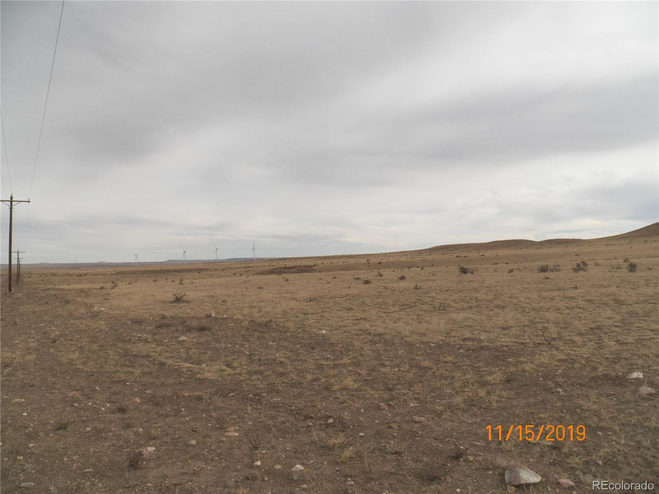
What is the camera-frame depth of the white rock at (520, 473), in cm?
385.0
